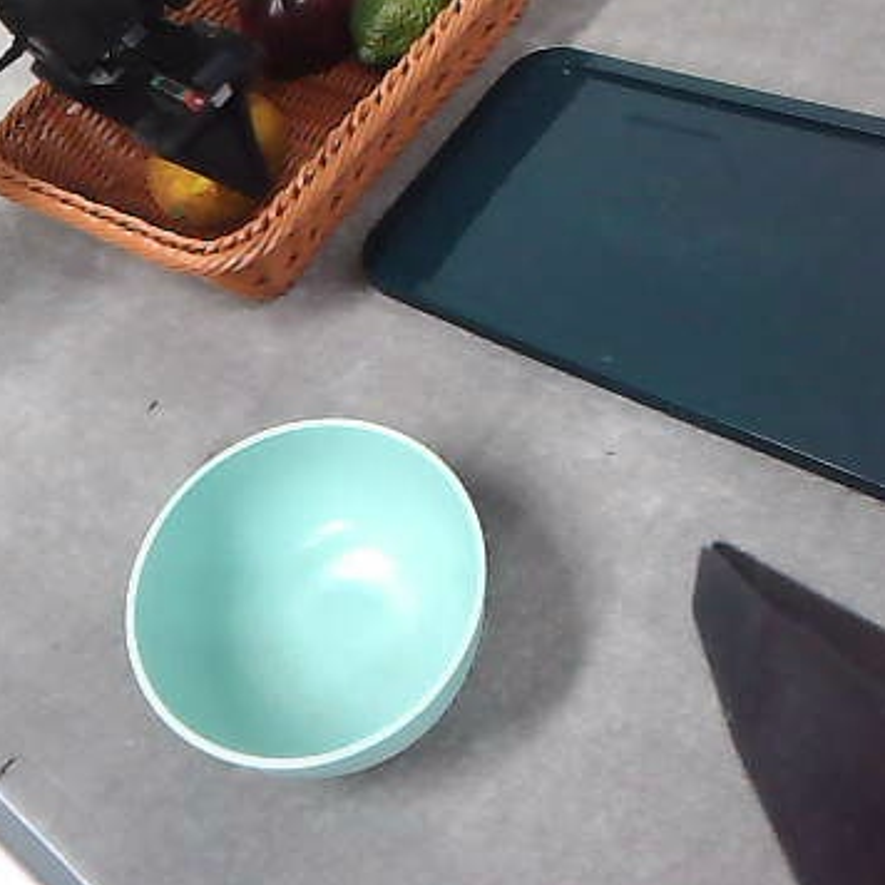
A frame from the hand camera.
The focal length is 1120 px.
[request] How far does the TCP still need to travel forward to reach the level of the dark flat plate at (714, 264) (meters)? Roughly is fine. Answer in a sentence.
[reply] Looking down the gripper's axis, the fingertips are behind the dark flat plate at (714, 264) by 0.32 m.
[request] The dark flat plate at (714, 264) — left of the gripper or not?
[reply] No
